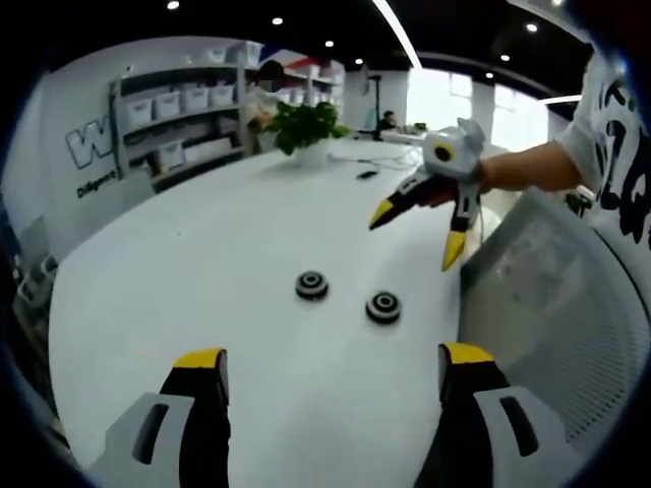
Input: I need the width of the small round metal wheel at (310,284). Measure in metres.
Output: My estimate is 0.04 metres.
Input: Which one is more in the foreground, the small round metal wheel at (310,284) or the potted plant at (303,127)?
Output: I'd say the small round metal wheel.
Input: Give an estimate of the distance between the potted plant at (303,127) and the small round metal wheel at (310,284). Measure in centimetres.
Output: Approximately 72 centimetres.
